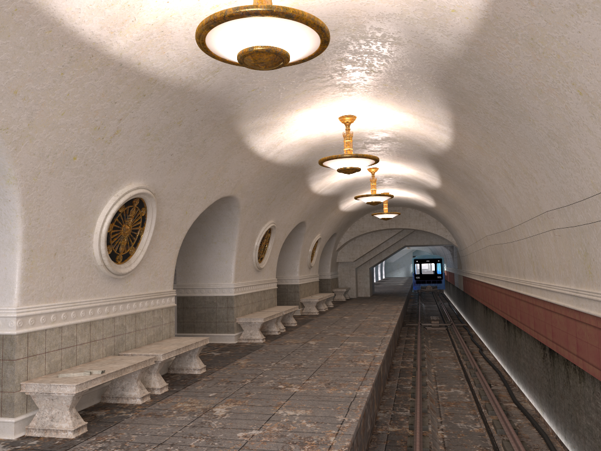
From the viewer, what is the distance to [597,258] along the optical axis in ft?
17.2

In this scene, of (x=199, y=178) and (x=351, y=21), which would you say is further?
(x=199, y=178)

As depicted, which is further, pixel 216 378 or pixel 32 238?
pixel 216 378

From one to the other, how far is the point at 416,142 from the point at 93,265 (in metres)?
6.22

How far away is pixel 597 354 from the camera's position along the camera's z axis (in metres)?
5.49

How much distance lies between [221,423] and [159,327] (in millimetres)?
2835

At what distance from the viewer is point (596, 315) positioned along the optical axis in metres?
5.36

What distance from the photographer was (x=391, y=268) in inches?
2349

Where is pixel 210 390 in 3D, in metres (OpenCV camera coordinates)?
(-1.15, 2.11, 6.64)

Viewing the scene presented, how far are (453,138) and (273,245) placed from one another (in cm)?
634

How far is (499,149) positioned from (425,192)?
9.15 metres

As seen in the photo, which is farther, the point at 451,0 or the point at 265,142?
the point at 265,142

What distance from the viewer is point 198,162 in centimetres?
757

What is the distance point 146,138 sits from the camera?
611 cm

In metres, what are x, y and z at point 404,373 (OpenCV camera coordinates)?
(2.46, 3.49, 12.30)

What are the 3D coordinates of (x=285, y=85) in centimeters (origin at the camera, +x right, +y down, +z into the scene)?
(-20, -185, 687)

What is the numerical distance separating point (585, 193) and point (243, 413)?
414 centimetres

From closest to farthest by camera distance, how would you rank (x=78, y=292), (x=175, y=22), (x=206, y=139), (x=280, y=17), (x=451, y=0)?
(x=280, y=17) → (x=451, y=0) → (x=175, y=22) → (x=78, y=292) → (x=206, y=139)

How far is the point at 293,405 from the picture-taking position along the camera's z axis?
585 centimetres

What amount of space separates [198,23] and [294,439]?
12.9 ft

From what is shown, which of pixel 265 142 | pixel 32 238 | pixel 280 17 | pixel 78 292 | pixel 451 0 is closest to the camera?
pixel 280 17

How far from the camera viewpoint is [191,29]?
4937mm

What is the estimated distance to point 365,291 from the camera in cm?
2509
